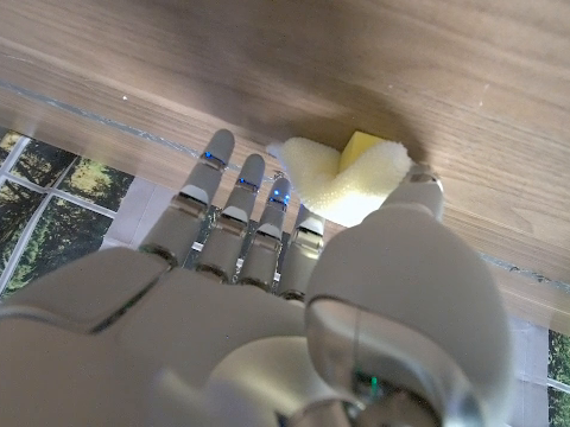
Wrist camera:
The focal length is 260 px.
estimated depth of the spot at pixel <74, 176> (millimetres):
527
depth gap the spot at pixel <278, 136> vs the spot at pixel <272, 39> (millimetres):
49
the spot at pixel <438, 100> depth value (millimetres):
80
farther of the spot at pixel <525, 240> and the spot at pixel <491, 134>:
spot at pixel <525, 240>
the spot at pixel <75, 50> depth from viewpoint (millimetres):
144
